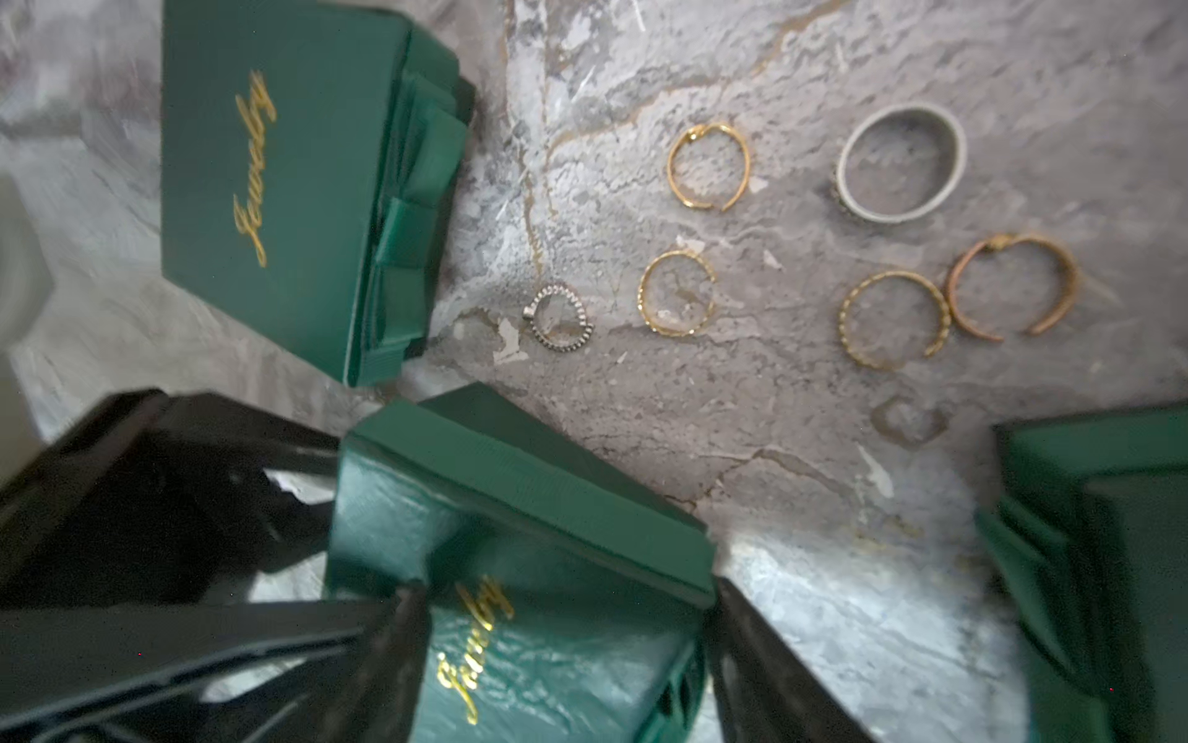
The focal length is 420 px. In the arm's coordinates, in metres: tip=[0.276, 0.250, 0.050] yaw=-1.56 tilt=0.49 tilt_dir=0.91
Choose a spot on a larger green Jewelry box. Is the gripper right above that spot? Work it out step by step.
Larger green Jewelry box: pixel (319, 101)
Where the gripper would land: (572, 603)
Error right in the image ≈ -0.067 m
Error up in the image ≈ 0.108 m
Image right, in the arm's axes = (cos(yaw), sin(yaw)) = (cos(-1.56), sin(-1.56)) = (0.011, -1.000)
Image up, in the arm's axes = (-sin(yaw), cos(yaw)) = (1.000, 0.011)
Move = error right · image right + error up · image up = -0.067 · (0.011, -1.000) + 0.108 · (1.000, 0.011) = (0.107, 0.068) m
New position = tip + move = (0.276, 0.250) + (0.107, 0.068) = (0.383, 0.318) m
Distance to move = √(0.107² + 0.068²) = 0.127 m
Lined up (within 0.02 m)? 0.127 ≥ 0.02, so no
